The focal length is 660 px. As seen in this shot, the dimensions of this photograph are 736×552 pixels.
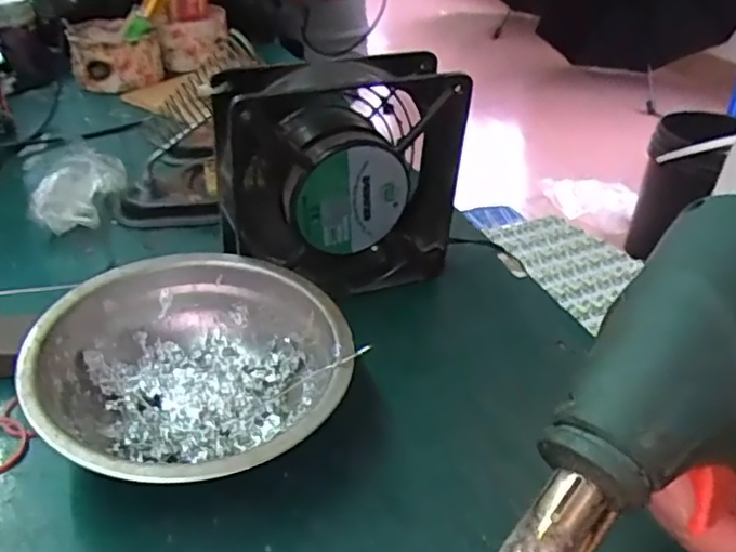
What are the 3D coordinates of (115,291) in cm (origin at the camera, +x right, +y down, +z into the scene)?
(-11.6, 0.7, 29.4)

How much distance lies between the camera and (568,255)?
2.855 ft

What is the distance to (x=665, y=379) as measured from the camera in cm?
15.3

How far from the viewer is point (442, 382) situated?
0.304 metres

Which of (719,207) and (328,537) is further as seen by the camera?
(328,537)

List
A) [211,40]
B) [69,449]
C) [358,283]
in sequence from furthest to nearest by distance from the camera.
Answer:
[211,40], [358,283], [69,449]

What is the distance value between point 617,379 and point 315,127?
0.203 metres

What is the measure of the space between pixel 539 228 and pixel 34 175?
0.668m

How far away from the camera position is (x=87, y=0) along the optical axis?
67.4cm

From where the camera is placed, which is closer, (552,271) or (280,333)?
(280,333)

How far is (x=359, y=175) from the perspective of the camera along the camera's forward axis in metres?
0.318

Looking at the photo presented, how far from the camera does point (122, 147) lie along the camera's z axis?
51.1 cm

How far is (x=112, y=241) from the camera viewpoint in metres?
0.400

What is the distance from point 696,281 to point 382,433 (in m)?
0.151

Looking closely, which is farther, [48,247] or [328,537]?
[48,247]

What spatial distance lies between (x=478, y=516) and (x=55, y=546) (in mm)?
153

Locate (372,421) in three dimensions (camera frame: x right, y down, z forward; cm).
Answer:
(0.2, 6.2, 28.2)

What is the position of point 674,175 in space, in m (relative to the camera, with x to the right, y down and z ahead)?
(0.837, -0.274, 1.846)

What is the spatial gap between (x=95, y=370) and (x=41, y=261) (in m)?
0.134

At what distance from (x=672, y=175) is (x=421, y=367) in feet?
5.793

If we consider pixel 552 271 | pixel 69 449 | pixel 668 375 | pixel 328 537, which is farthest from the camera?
pixel 552 271

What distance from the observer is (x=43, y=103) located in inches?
23.96

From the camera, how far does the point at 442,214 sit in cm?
35.9
